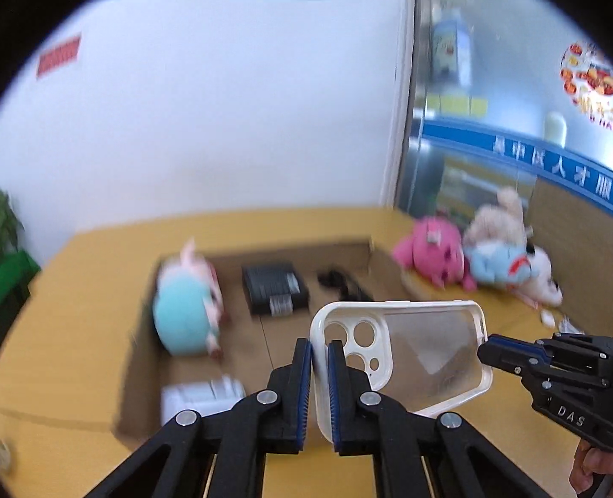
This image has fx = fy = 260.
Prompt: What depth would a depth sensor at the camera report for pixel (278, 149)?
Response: 91.1 cm.

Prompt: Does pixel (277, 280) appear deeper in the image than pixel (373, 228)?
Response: No.

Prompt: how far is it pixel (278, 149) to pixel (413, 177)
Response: 60.9 cm.

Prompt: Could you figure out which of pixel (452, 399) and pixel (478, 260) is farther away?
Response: Pixel (478, 260).

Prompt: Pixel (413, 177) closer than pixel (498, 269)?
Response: No.

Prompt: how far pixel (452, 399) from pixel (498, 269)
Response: 48.4 cm.

